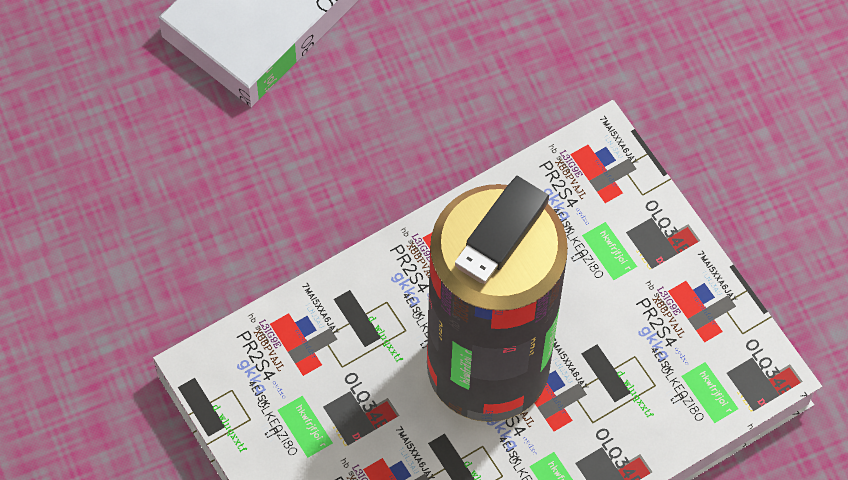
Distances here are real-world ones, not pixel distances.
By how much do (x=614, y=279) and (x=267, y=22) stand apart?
203 millimetres

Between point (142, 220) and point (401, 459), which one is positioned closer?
point (401, 459)

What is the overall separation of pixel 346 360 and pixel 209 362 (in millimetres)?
59

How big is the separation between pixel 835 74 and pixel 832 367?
5.78 inches

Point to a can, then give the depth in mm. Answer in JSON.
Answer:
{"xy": [493, 317], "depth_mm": 976}

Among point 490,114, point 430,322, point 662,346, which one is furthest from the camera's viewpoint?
point 490,114

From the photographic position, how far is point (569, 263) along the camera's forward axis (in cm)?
111.9

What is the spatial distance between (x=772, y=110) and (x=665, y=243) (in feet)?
0.324

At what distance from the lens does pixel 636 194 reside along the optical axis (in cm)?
113.3

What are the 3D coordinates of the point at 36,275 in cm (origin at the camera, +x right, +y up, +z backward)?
(-17.4, -1.6, -114.0)

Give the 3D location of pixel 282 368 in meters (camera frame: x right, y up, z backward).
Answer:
(-0.061, -0.056, -1.097)

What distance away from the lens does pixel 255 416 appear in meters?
1.088

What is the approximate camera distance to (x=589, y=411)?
1.091m

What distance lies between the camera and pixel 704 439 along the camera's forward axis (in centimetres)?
108.6

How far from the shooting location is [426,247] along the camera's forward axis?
3.678ft

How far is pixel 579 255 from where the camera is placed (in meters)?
1.120

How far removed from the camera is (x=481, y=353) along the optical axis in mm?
1012

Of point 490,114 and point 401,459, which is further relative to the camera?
point 490,114
